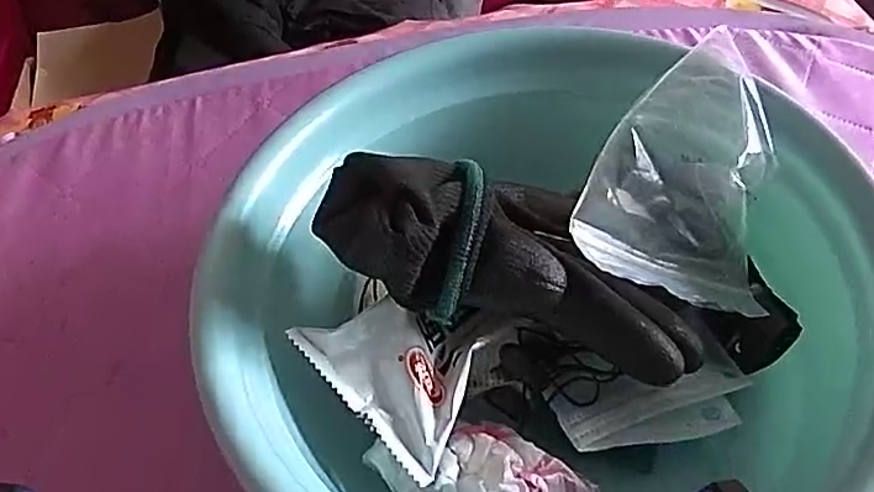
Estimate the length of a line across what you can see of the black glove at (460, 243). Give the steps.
Physical size ≈ 13.9 cm
Opposite edges: (321, 201), (679, 310)
Apparent size = √((679 - 321)² + (310 - 201)²) = 374 px
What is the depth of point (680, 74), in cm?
28.0
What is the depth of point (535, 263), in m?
0.252
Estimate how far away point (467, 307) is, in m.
0.279
